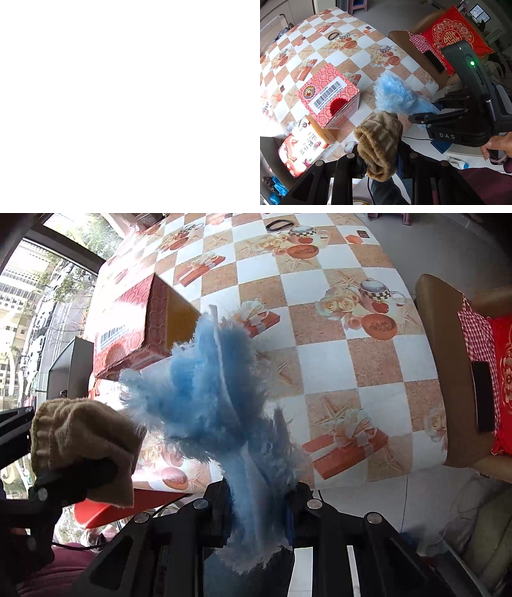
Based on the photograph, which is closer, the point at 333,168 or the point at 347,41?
the point at 333,168

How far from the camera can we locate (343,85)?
143mm

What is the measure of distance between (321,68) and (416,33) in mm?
695

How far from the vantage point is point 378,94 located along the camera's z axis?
156 mm

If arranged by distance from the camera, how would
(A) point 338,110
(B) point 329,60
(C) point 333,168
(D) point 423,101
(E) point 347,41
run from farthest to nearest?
(E) point 347,41, (B) point 329,60, (D) point 423,101, (A) point 338,110, (C) point 333,168

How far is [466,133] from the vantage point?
78 millimetres

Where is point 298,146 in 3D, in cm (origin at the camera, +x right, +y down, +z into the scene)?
(-19.9, 9.6, 16.1)

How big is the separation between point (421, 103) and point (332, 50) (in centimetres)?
34.8

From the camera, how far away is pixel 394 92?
15.3 cm

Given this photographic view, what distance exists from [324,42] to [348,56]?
0.459ft

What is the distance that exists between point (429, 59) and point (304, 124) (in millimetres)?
670

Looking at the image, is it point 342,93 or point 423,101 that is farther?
point 423,101

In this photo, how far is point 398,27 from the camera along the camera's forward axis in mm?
1259

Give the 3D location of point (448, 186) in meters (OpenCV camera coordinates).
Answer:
(0.041, 0.051, 0.041)

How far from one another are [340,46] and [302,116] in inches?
10.77

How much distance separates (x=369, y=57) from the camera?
0.34 m

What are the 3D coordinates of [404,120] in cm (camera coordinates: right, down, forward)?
(5.5, 5.3, 30.9)

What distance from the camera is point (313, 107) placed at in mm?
122

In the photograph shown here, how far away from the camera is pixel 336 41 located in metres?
0.33

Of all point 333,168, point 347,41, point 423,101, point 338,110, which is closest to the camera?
point 333,168

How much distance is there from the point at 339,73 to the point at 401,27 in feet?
5.20

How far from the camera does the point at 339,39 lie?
0.33 m

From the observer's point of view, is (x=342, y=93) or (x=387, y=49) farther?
(x=387, y=49)
